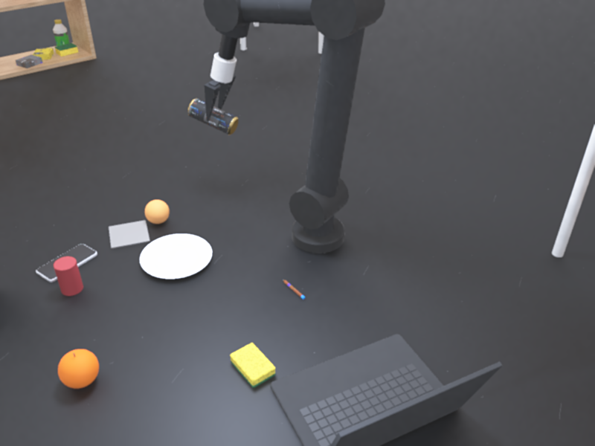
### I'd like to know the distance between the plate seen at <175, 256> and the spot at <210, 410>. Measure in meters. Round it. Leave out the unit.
0.5

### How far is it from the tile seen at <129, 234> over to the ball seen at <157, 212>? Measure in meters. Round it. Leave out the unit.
0.1

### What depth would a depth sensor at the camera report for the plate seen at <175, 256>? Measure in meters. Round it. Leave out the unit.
1.5

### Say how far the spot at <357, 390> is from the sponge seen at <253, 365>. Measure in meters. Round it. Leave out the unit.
0.2

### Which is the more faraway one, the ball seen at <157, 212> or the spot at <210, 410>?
ball seen at <157, 212>

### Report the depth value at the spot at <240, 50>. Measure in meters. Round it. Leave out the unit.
2.8

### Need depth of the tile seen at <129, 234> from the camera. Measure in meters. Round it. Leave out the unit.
1.6

